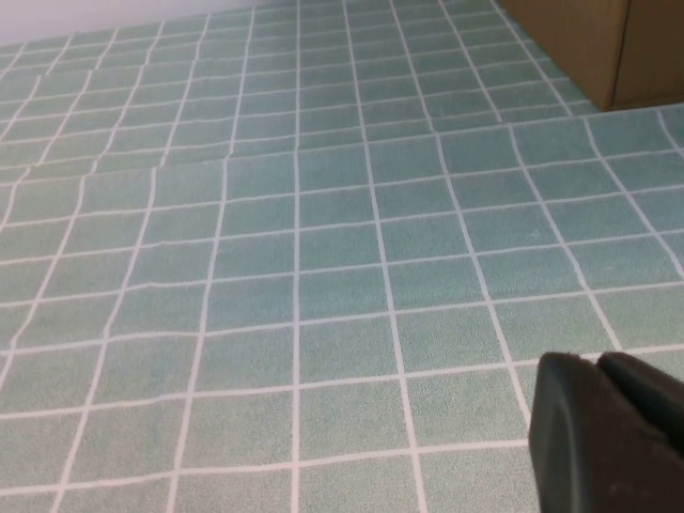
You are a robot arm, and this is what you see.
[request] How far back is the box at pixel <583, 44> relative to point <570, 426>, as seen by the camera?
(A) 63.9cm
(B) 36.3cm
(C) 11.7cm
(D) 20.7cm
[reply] B
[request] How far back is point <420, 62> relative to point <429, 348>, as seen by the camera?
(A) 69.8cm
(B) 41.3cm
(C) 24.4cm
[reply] C
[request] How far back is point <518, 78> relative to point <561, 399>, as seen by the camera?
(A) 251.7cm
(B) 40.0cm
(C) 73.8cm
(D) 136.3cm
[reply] B
